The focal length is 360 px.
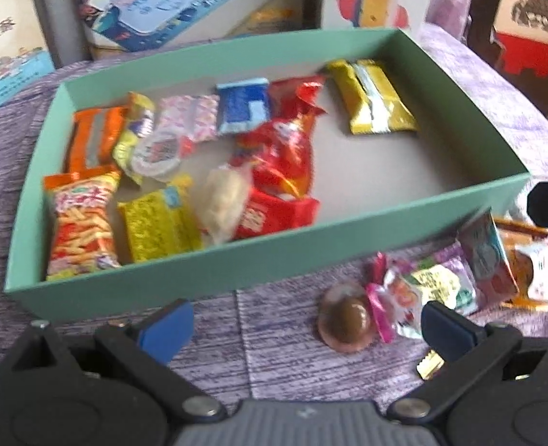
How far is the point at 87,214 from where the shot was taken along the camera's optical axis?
0.221 metres

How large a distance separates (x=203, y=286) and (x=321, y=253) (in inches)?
3.06

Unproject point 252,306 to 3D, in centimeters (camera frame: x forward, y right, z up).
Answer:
(23.2, -1.5, -5.5)

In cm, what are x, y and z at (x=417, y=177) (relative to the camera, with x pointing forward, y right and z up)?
(28.9, 12.3, 3.9)

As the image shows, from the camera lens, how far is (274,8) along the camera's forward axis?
434 millimetres

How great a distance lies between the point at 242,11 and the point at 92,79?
0.232 meters

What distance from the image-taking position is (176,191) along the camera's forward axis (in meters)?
0.256

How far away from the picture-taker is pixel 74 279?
0.181 m

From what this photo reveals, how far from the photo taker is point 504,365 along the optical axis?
0.235 feet

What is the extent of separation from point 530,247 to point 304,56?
0.960 ft

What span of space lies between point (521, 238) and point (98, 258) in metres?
0.303

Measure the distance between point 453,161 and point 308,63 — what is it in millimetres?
188

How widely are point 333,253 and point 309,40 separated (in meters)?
0.243

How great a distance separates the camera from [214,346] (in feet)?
0.711

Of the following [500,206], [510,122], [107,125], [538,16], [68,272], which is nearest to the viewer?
[68,272]

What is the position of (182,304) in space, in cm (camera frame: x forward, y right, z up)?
(12.6, -3.4, -3.0)

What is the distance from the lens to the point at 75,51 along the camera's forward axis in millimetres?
421

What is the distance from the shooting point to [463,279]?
0.709 ft

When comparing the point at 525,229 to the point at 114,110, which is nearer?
the point at 525,229

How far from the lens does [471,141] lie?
0.921 feet

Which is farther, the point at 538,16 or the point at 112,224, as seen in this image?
the point at 538,16

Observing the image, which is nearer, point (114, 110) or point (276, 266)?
point (276, 266)

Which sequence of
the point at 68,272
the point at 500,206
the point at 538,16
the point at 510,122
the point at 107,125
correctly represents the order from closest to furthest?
the point at 68,272 < the point at 500,206 < the point at 107,125 < the point at 510,122 < the point at 538,16
